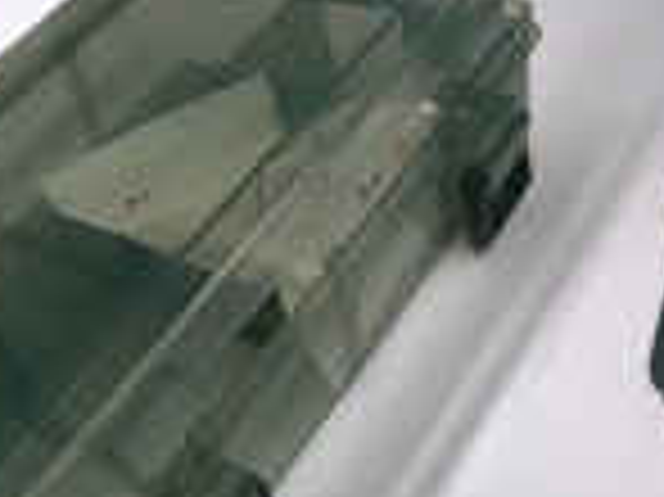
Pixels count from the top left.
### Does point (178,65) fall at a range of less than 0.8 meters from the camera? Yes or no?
yes

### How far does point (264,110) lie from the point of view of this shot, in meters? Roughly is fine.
0.27 meters

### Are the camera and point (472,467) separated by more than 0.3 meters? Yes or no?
no

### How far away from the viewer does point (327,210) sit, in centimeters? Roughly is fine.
20 centimeters

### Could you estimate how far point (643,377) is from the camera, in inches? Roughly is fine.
9 inches

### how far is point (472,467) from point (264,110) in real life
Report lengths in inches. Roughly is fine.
4 inches

